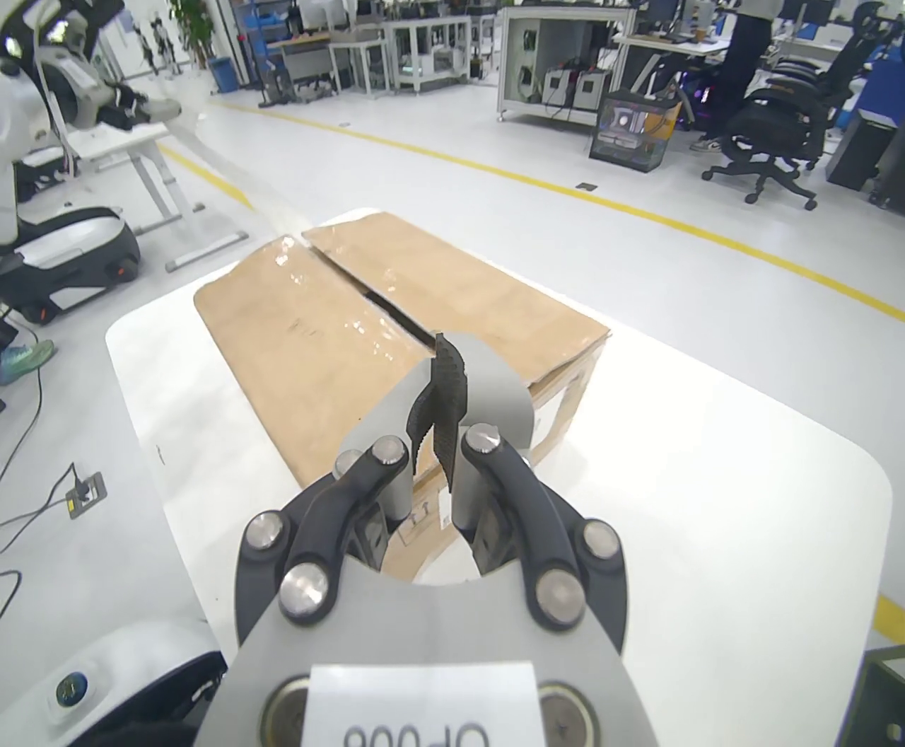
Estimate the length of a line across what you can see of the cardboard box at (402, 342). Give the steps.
Physical span ≈ 29.9 cm
Opposite edges: (226, 360), (600, 324)
Span in the image = √((600 − 226)² + (360 − 324)²) = 376 px
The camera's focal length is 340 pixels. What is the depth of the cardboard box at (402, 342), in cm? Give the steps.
Depth = focal length × physical span / span in the image = 340 × 29.9 / 376 = 27.0 cm
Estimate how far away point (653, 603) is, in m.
0.275
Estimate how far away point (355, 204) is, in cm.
222.2
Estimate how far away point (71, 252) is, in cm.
155.9
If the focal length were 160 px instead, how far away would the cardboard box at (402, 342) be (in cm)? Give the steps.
Depth = focal length × physical span / span in the image = 160 × 29.9 / 376 = 12.7 cm
